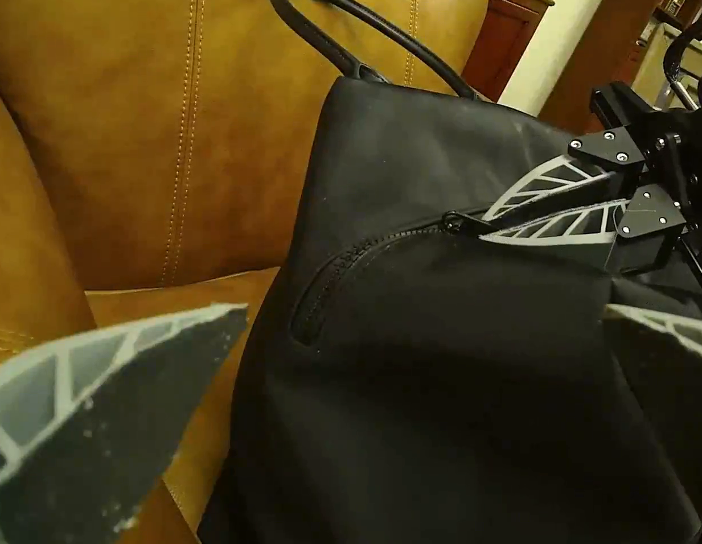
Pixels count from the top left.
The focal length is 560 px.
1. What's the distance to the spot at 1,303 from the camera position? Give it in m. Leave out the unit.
0.261
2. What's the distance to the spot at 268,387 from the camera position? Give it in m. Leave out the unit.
0.273
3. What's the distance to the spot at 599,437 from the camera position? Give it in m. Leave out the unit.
0.225
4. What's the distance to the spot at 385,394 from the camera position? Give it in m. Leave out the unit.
0.250
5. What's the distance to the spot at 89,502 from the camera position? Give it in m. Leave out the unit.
0.076
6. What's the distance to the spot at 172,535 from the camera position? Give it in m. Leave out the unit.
0.261
